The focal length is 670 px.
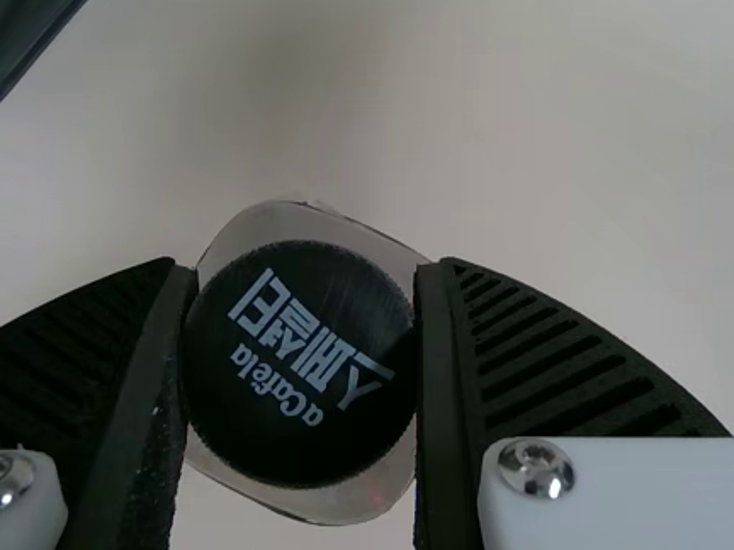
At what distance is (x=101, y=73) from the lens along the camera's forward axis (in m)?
0.341

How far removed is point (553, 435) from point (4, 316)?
0.985ft

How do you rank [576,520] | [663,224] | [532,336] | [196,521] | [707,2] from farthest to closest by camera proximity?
[707,2] > [663,224] > [196,521] > [532,336] > [576,520]

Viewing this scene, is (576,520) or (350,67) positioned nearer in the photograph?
(576,520)

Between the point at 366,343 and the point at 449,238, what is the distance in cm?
22.3

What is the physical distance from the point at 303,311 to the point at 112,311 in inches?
1.19

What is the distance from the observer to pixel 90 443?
80 millimetres

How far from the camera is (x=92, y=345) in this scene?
97 millimetres

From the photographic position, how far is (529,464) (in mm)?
70

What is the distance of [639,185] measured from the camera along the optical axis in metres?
0.331

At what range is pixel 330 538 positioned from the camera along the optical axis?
294mm

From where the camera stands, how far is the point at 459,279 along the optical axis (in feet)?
0.386

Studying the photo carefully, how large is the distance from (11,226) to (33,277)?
0.030 meters

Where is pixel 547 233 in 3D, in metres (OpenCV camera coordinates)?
(0.088, -0.021, 0.325)

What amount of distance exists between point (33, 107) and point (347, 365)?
0.306m

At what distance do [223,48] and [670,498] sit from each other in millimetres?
331

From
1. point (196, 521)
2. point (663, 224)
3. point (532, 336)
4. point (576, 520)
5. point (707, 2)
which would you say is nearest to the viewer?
point (576, 520)

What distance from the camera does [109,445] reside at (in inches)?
3.16

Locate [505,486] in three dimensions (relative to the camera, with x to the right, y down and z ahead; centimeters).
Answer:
(1.4, 2.1, 6.8)

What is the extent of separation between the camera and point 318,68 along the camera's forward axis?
1.127 ft

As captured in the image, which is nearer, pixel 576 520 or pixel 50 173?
pixel 576 520

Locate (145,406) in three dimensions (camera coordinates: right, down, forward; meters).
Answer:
(-0.029, 0.017, 0.087)

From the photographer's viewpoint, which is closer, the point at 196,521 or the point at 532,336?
the point at 532,336
